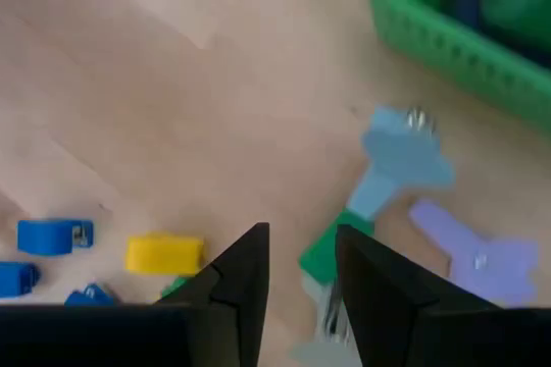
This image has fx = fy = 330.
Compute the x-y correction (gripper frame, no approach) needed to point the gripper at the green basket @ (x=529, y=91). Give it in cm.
right: 7.9 cm / up: 4.6 cm

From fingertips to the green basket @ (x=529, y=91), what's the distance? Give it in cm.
9.4 cm

